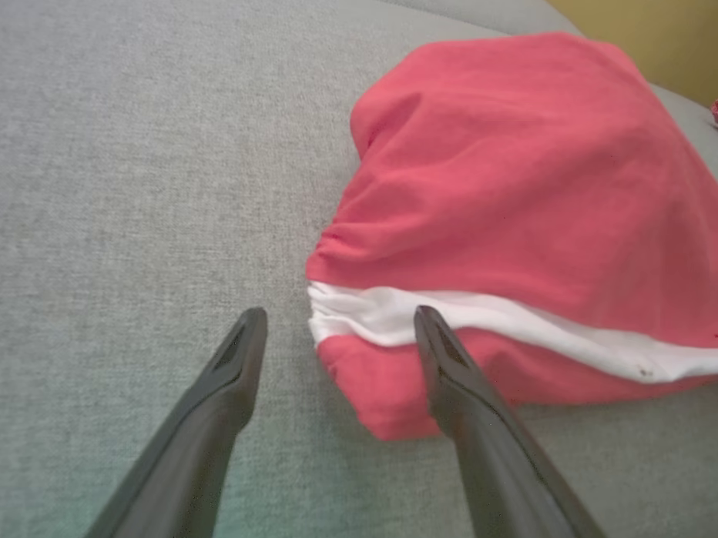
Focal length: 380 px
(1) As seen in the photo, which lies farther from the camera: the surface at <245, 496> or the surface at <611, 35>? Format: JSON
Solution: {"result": "surface at <611, 35>"}
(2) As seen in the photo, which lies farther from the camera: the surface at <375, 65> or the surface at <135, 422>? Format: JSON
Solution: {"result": "surface at <375, 65>"}
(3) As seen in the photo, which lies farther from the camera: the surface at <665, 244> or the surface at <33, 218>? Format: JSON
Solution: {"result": "surface at <665, 244>"}
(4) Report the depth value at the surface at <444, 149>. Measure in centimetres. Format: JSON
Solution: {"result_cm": 11.6}
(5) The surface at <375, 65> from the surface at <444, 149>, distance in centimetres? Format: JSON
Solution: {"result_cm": 15.5}
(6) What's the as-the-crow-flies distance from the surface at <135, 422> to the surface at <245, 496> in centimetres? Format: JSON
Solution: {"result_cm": 3.6}
